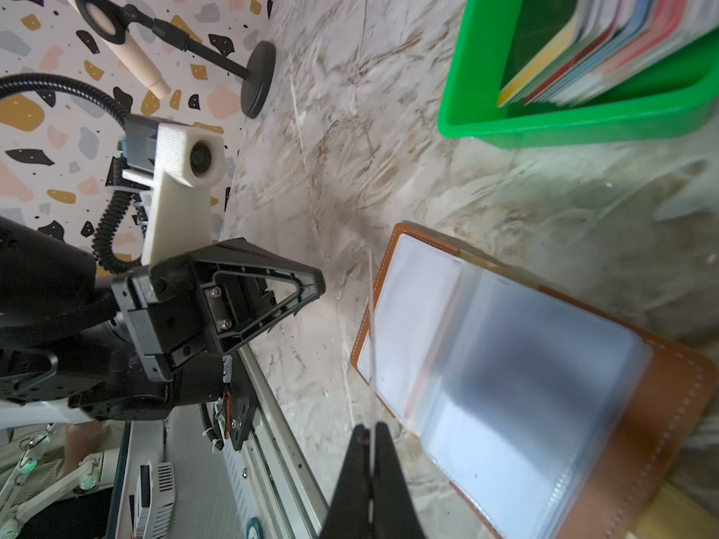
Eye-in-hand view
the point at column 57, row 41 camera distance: 47 centimeters
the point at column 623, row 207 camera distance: 11 centimeters
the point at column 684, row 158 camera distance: 10 centimeters
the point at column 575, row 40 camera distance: 10 centimeters
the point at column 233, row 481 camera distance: 38 centimeters
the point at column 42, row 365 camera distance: 24 centimeters
